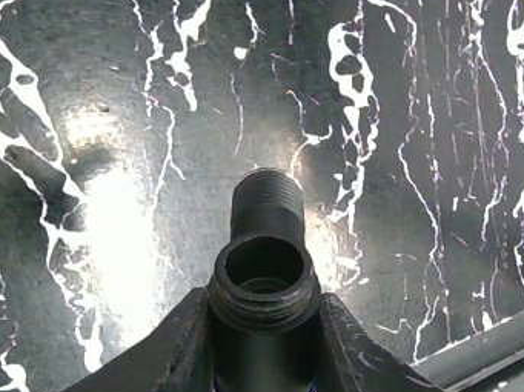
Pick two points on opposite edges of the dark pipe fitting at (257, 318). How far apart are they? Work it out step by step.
True span ≈ 2.2 cm
Endpoints: (212, 318), (317, 318)
Span in the image = 317 - 212 = 105 px
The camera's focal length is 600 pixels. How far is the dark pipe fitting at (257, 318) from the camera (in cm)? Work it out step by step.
Distance = focal length × true span / span in the image = 600 × 2.2 / 105 = 12.6 cm
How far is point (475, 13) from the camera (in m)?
0.348
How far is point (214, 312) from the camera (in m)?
0.126
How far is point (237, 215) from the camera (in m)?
0.156
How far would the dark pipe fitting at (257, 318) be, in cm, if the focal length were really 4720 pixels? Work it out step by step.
Distance = focal length × true span / span in the image = 4720 × 2.2 / 105 = 98.9 cm
